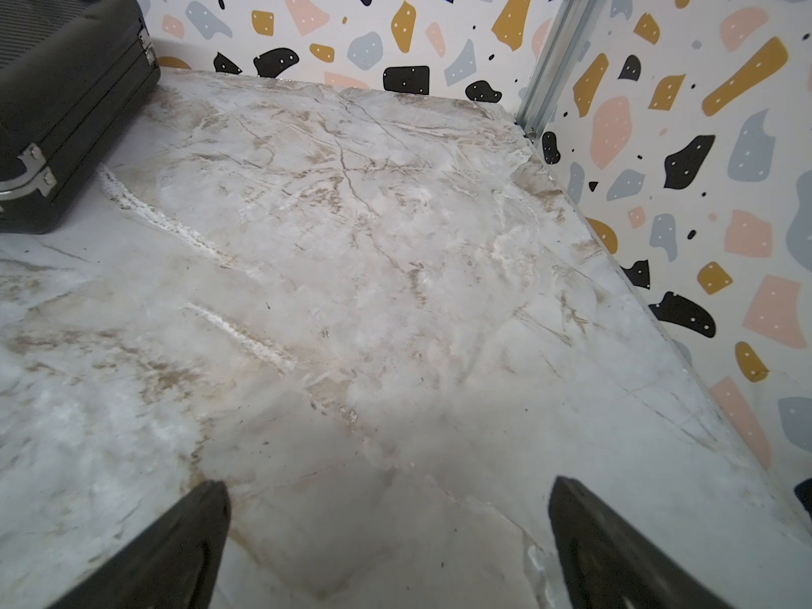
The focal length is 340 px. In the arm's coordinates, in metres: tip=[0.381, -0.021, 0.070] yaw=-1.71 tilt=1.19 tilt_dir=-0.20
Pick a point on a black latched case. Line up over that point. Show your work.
Black latched case: pixel (34, 77)
Going straight down, the gripper lands at: (372, 535)
Offset right in the picture ≈ -0.193 m
Offset up in the picture ≈ 0.174 m
Picture right, in the arm's axes = (cos(yaw), sin(yaw)) = (cos(-1.71), sin(-1.71)) = (-0.139, -0.990)
Picture up, in the arm's axes = (-sin(yaw), cos(yaw)) = (0.990, -0.139)
Move = offset right × picture right + offset up × picture up = -0.193 × (-0.139, -0.990) + 0.174 × (0.990, -0.139) = (0.199, 0.167) m
New position = tip + move = (0.381, -0.021) + (0.199, 0.167) = (0.580, 0.146) m
Distance to move = √(0.199² + 0.167²) = 0.260 m
Lined up already (within 0.02 m)? 0.260 ≥ 0.02, so no
